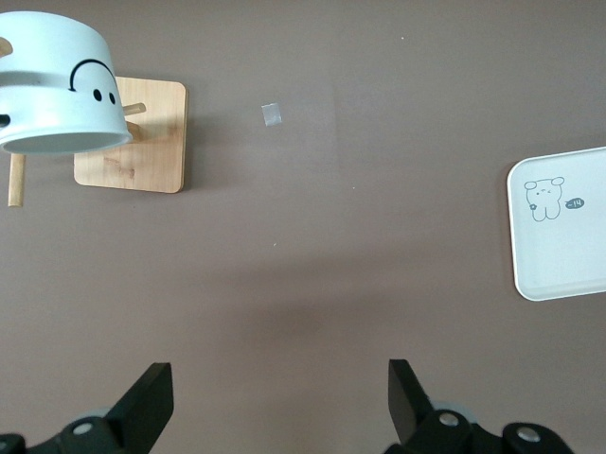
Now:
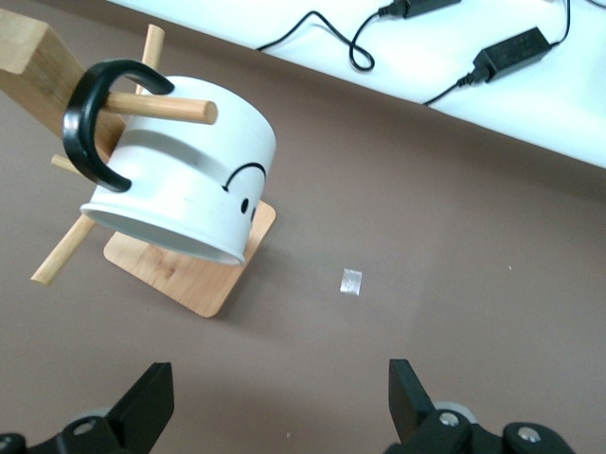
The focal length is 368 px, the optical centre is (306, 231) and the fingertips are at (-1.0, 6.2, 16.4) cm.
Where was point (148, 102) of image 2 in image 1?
out of view
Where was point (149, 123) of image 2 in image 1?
out of view
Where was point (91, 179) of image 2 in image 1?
out of view
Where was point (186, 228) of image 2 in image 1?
[66, 128]
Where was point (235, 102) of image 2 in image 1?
[32, 23]
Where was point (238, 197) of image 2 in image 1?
[86, 91]
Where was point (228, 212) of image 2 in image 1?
[85, 105]
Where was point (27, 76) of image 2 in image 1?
out of view
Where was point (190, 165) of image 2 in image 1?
[35, 85]
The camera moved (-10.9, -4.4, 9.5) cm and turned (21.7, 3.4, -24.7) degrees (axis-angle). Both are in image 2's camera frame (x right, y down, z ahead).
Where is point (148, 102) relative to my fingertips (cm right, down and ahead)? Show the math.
Match in image 1: out of view, so can't triangulate
Estimated depth ≈ 15.6 cm
Right of the camera = (x - centre x) · depth / focal length = (148 - 306) · 15.6 / 368 = -6.7 cm
Down from the camera = (y - centre y) · depth / focal length = (102 - 231) · 15.6 / 368 = -5.5 cm
Offset = (right, down, depth) - fingertips = (-6.7, -5.5, 15.6) - (-1.0, 6.2, 16.4) = (-5.7, -11.7, -0.8) cm
Would closing now pinch that exact spot? no
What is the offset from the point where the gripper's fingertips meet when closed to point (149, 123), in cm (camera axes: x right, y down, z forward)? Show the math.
Match in image 1: out of view, so can't triangulate
Estimated depth ≈ 19.3 cm
Right of the camera = (x - centre x) · depth / focal length = (149 - 306) · 19.3 / 368 = -8.2 cm
Down from the camera = (y - centre y) · depth / focal length = (123 - 231) · 19.3 / 368 = -5.7 cm
Offset = (right, down, depth) - fingertips = (-8.2, -5.7, 19.3) - (-1.0, 6.2, 16.4) = (-7.2, -11.9, 2.9) cm
Would closing now pinch that exact spot? no
